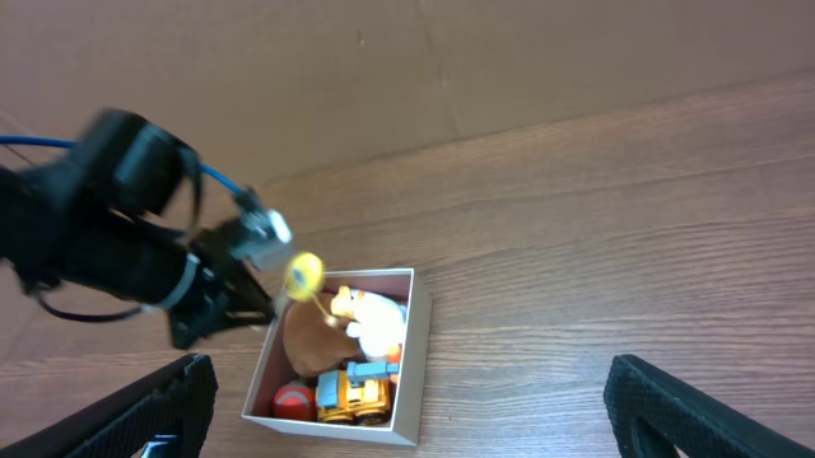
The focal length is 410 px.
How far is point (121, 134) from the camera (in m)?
0.29
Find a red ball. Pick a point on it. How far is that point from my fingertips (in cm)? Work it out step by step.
Where the fingertips would meet: pixel (403, 378), depth: about 9.5 cm
Red ball: pixel (293, 406), depth: about 50.3 cm
Ahead = object depth - fingertip depth = 50.3 - 9.5 = 40.8 cm
Right of the fingertips: about -13.5 cm
Down from the fingertips: about 18.5 cm
Distance = sqrt(ahead^2 + right^2 + down^2) = sqrt(40.8^2 + (-13.5)^2 + 18.5^2) = 46.8 cm
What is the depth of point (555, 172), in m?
0.66
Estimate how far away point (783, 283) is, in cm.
46.0
